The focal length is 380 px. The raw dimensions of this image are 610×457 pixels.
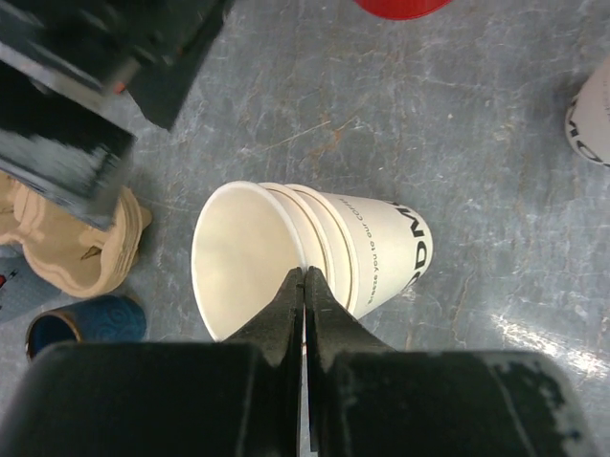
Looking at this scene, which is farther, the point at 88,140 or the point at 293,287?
the point at 293,287

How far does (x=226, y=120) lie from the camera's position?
33.5 centimetres

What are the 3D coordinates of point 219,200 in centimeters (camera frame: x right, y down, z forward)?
(-4.2, -1.4, 18.8)

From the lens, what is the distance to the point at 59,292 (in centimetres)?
41.0

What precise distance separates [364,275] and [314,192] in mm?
47

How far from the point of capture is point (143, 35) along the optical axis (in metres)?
0.075

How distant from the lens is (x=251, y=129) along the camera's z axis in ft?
1.077

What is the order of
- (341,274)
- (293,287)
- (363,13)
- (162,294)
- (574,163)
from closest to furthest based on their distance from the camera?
1. (293,287)
2. (341,274)
3. (574,163)
4. (363,13)
5. (162,294)

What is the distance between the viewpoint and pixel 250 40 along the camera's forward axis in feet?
1.062

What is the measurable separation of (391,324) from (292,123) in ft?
0.603

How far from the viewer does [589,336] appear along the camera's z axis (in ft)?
0.836

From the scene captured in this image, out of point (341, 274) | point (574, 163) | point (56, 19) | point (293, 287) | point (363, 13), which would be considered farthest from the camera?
point (363, 13)

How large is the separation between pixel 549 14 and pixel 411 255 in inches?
7.63

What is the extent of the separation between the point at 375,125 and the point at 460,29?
9.0 centimetres

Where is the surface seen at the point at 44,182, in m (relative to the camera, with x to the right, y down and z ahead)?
(-0.053, -0.009, 0.076)

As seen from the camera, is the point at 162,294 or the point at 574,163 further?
the point at 162,294

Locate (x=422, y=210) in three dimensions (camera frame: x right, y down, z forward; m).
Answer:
(0.090, -0.014, 0.286)

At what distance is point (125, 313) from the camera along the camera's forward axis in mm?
352

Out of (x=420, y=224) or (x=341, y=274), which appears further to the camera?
(x=420, y=224)

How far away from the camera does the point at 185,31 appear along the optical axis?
84mm

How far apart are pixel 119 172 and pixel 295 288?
62mm

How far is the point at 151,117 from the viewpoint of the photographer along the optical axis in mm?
173

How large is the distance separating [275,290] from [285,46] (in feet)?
0.707
